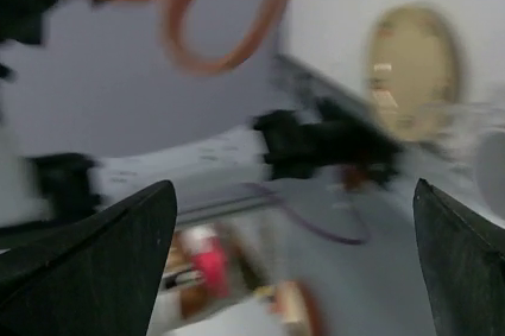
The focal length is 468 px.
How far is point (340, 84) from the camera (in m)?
0.687
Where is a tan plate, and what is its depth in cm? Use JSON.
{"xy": [414, 69], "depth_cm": 52.7}
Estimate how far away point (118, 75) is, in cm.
78.1
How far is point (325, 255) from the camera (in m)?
0.817
